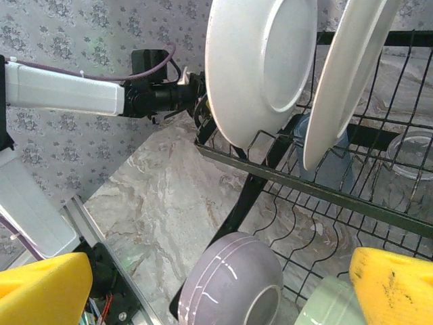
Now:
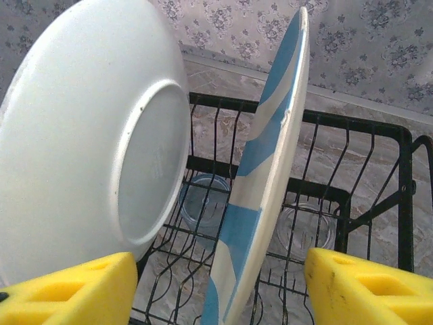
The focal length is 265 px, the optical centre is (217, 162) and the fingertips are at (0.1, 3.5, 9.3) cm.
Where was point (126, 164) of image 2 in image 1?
[273, 31]
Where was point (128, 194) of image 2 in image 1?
[270, 56]
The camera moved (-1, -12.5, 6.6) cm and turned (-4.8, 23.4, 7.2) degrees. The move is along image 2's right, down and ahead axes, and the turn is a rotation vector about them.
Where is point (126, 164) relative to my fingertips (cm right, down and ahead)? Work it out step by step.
Match in image 1: (273, 31)
Lens distortion: small
Without the rotation = (273, 31) rotated by (4.8, -23.4, -7.2) degrees = (144, 1)
Shift in y = 1 - 164 = -163 px
Pixels from centre = 1 - 162 = -161 px
Depth = (focal length · move down - pixels from centre · move ahead) / shift = (265 · (-12.5) - (-161) · 6.6) / (-163) = (-3312.5 - (-1062.6)) / (-163) = -2249.9 / (-163) = 13.8 cm
Right of the camera = (x - centre x) · depth / focal length = (126 - 217) · 13.8 / 265 = -4.7 cm
Down from the camera = (y - centre y) · depth / focal length = (164 - 162) · 13.8 / 265 = 0.1 cm
From the fingertips = (right, down, depth) - fingertips = (-4.7, 0.1, 13.8) - (0.1, 3.5, 9.3) = (-4.8, -3.4, 4.5) cm
Would closing now pinch that exact spot? no
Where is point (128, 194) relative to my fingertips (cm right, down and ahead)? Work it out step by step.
Match in image 1: (270, 56)
Lens distortion: small
Without the rotation = (270, 56) rotated by (4.8, -23.4, -7.2) degrees = (144, 28)
Shift in y = 28 - 194 = -166 px
Pixels from centre = 28 - 162 = -134 px
Depth = (focal length · move down - pixels from centre · move ahead) / shift = (265 · (-12.5) - (-134) · 6.6) / (-166) = (-3312.5 - (-884.4)) / (-166) = -2428.1 / (-166) = 14.6 cm
Right of the camera = (x - centre x) · depth / focal length = (128 - 217) · 14.6 / 265 = -4.9 cm
Down from the camera = (y - centre y) · depth / focal length = (194 - 162) · 14.6 / 265 = 1.8 cm
From the fingertips = (right, down, depth) - fingertips = (-4.9, 1.8, 14.6) - (0.1, 3.5, 9.3) = (-5.0, -1.7, 5.3) cm
Would closing now pinch that exact spot? no
